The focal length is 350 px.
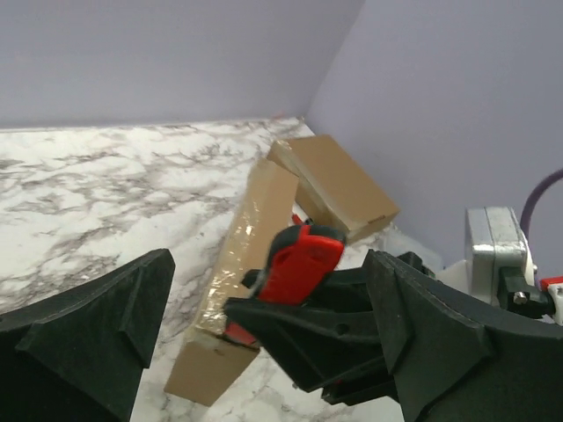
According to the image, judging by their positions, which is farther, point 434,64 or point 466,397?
point 434,64

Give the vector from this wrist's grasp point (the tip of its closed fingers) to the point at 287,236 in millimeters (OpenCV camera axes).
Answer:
(8, -7, 42)

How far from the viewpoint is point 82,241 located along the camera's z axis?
1.606 ft

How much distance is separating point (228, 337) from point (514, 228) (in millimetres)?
221

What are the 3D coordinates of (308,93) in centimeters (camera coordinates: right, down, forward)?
(6.5, -33.4, 94.3)

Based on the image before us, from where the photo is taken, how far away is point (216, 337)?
29.4 centimetres

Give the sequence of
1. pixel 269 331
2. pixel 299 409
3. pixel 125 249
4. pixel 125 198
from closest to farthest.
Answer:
pixel 269 331 → pixel 299 409 → pixel 125 249 → pixel 125 198

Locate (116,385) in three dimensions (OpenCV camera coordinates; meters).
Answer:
(-0.050, 0.051, 0.102)

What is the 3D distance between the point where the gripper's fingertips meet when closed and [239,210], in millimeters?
256

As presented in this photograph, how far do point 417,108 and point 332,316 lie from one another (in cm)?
68.3

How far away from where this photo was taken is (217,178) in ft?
2.26

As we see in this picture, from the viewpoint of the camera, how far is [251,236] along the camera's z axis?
0.38 metres

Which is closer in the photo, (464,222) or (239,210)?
(239,210)

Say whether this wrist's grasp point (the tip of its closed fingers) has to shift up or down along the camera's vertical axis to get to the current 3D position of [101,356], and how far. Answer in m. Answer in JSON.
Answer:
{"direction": "down", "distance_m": 0.020}

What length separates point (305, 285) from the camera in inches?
8.16

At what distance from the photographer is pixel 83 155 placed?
593mm

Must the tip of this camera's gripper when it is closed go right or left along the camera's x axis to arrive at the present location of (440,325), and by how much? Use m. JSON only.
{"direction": "right", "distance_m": 0.045}

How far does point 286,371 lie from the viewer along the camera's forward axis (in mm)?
235

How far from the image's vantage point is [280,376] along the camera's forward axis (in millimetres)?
476

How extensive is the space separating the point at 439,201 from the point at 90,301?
0.79m

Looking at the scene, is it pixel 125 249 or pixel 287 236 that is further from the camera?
pixel 125 249

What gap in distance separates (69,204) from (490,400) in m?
0.59

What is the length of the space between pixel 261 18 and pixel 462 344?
29.25 inches

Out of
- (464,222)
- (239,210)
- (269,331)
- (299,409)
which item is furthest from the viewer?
(464,222)

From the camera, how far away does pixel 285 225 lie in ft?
1.34

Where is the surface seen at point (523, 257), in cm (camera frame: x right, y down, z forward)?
(11.0, 1.9, 15.7)

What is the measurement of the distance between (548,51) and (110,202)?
0.77 m
